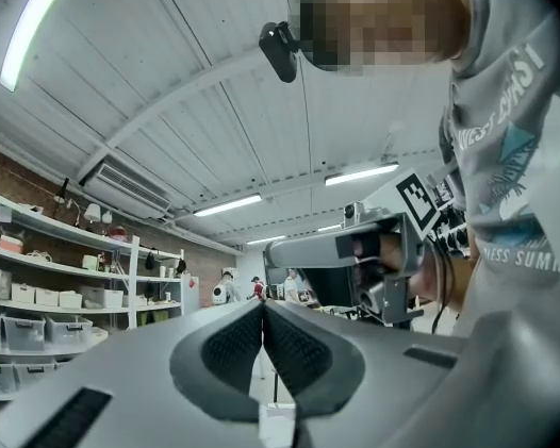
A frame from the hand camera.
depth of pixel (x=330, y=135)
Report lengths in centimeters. 197.1 cm.
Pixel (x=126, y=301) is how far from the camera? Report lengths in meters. 1.417 m.
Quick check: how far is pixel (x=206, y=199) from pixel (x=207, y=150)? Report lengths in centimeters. 130.3 cm.
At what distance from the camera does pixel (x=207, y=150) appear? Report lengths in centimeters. 182.5 cm.
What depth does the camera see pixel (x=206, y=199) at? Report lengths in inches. 115.1 in.
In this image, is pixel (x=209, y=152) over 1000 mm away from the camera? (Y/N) Y.
